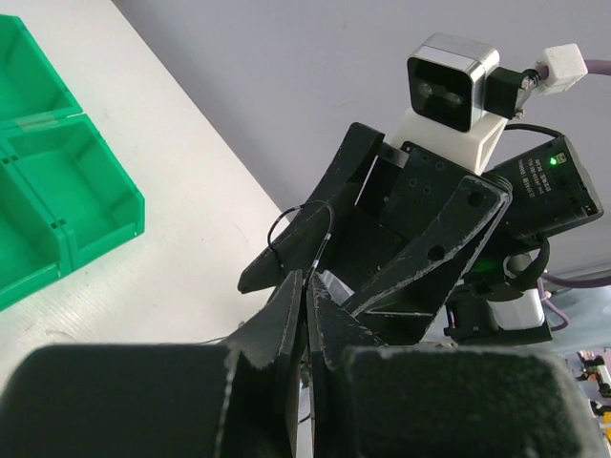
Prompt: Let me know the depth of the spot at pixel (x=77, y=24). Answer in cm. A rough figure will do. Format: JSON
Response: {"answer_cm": 64}

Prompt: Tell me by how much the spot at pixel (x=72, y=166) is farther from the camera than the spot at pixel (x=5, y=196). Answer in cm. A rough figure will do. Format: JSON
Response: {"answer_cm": 10}

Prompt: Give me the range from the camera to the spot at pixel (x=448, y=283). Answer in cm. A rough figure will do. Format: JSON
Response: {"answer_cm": 20}

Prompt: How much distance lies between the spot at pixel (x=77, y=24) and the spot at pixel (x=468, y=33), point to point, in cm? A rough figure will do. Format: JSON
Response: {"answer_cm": 66}

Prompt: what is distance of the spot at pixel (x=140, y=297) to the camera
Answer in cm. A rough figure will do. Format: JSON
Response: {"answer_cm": 57}

